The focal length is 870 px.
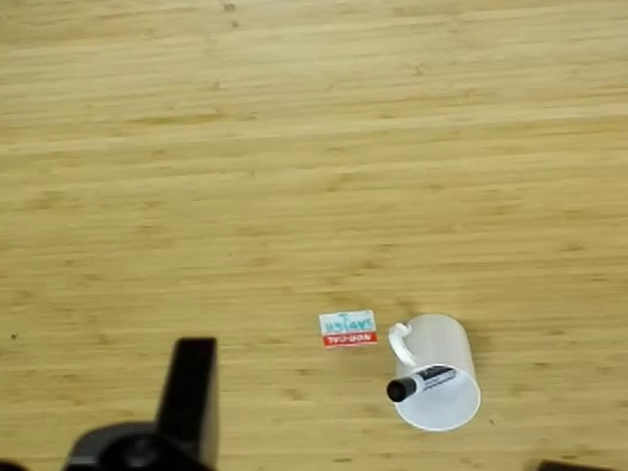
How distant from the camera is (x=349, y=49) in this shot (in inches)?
27.25

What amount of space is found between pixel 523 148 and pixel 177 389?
62.6 centimetres

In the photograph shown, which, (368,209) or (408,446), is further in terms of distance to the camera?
(408,446)

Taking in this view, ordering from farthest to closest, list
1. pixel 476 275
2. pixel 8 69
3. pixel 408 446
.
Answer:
pixel 408 446 > pixel 476 275 > pixel 8 69

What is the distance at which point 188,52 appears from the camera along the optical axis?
705 mm

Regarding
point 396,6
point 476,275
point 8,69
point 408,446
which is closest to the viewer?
point 396,6

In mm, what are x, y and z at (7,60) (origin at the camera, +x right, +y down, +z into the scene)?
(-253, -145, 721)

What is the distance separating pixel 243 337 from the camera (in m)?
0.838

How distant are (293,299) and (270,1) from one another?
10.79 inches

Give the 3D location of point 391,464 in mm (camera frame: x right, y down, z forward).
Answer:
(81, 240, 907)

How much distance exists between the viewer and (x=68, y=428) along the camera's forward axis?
91.7 centimetres

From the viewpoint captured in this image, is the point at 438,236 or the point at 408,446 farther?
the point at 408,446

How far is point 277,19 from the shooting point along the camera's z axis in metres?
0.685

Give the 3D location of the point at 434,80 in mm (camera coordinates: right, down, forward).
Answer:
(95, -123, 699)

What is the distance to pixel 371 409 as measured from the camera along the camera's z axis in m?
0.869

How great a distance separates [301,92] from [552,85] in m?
0.198

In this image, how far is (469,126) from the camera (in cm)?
71.6

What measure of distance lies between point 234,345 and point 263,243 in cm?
12.1

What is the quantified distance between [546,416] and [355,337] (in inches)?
8.24

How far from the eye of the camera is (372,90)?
0.708m

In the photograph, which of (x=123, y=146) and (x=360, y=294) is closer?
(x=123, y=146)

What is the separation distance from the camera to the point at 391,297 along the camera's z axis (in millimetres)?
802

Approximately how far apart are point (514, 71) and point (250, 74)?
209 mm
